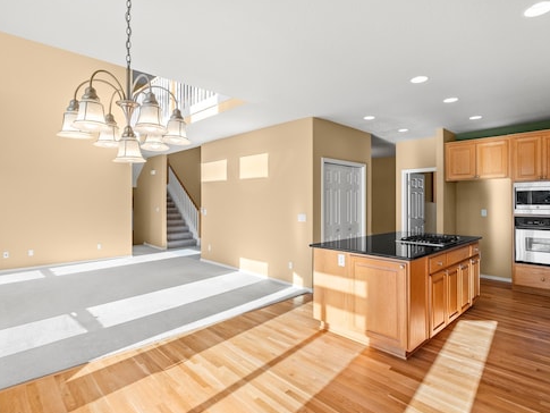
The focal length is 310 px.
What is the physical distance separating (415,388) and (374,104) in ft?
11.4

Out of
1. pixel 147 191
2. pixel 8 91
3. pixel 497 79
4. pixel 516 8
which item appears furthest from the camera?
pixel 147 191

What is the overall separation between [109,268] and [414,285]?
20.2ft

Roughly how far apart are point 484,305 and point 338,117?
3411mm

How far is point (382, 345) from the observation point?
2.93 meters

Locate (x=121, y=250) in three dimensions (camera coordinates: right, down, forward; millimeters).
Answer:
(-3819, 1098, 7864)

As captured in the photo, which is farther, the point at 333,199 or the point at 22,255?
the point at 22,255

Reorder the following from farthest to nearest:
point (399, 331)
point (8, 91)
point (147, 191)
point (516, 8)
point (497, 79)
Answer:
point (147, 191), point (8, 91), point (497, 79), point (399, 331), point (516, 8)

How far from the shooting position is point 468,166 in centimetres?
531

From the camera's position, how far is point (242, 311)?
3979 millimetres

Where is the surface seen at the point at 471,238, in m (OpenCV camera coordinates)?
(2.45, 0.41, 3.87)

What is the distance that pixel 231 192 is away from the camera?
650 centimetres

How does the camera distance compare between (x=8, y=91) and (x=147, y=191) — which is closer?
(x=8, y=91)

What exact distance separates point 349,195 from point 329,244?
2459 millimetres

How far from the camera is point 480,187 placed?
18.6 ft

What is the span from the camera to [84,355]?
2.85m

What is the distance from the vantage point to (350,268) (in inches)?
124

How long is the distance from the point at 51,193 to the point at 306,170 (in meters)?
5.67

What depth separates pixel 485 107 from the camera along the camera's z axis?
439 centimetres

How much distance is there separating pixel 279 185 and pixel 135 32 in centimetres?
334

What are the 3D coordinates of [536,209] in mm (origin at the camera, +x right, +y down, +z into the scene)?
(3911, 46, 4625)

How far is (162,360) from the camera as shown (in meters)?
2.77

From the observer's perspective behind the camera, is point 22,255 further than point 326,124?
Yes
